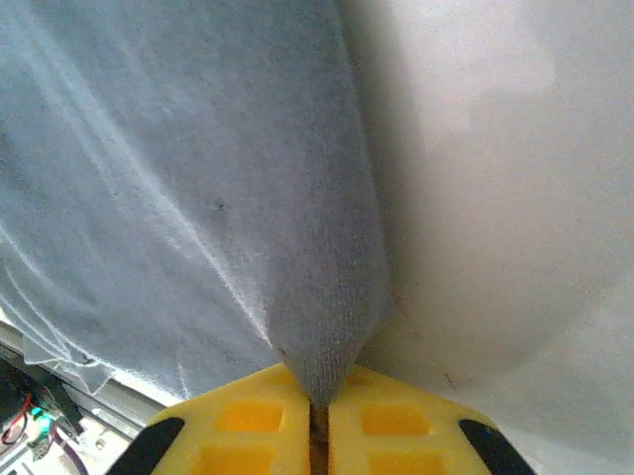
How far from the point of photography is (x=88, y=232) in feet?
0.419

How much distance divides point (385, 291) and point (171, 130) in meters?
0.055

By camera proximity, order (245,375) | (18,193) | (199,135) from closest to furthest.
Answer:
(199,135) → (245,375) → (18,193)

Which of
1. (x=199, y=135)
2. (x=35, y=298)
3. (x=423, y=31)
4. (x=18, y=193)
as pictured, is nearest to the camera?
(x=423, y=31)

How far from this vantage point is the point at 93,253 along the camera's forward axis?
13.1 cm

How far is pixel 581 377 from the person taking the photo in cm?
6.6

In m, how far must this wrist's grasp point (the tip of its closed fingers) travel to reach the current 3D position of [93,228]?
0.088

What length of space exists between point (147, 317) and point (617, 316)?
0.126 m

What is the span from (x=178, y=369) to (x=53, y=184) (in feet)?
0.242

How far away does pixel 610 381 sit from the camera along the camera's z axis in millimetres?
64

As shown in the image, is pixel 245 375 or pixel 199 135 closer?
pixel 199 135

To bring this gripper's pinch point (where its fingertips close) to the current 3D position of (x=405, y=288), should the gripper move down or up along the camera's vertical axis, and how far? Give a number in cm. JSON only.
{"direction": "up", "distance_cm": 2.3}

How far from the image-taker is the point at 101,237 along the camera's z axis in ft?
0.411

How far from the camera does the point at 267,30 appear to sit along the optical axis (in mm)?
60

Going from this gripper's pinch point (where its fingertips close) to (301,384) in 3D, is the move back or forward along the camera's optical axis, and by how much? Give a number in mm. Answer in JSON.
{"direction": "back", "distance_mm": 21}

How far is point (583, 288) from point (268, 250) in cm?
5.3

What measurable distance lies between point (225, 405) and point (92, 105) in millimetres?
75

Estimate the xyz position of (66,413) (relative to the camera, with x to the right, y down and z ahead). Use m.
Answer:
(-0.219, 0.155, 0.339)

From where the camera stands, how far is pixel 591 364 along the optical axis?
6.4 centimetres

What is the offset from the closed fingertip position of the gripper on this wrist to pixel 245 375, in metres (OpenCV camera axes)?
(-0.022, 0.007, 0.019)

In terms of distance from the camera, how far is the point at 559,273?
0.060 meters

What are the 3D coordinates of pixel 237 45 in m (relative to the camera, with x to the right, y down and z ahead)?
(-0.013, -0.032, 0.064)

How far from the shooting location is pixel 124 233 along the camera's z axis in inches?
4.62

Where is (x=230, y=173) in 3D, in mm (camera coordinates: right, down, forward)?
(-16, -12, 76)

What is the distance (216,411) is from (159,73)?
0.064 m
